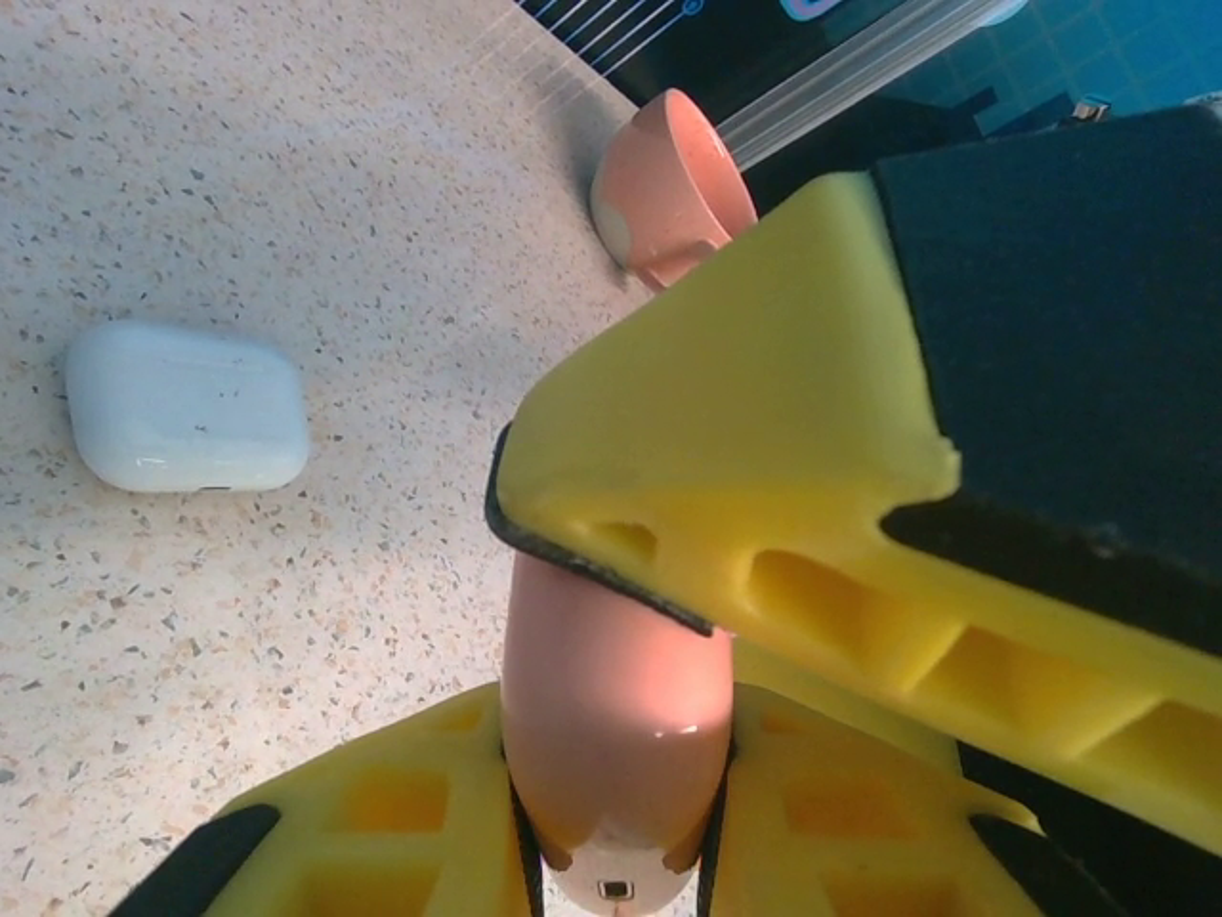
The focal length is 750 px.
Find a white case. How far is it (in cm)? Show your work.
Pixel: (176, 409)
Edges: (187, 329), (187, 490)
Size in pixels = 490 - 329 = 161 px
Actual size ~ 4.2 cm
Depth = focal length * actual size / size in pixels = 750 * 4.2 / 161 = 19.6 cm
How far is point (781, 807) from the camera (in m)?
0.06
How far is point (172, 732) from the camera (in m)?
0.17
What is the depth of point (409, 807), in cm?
6.7
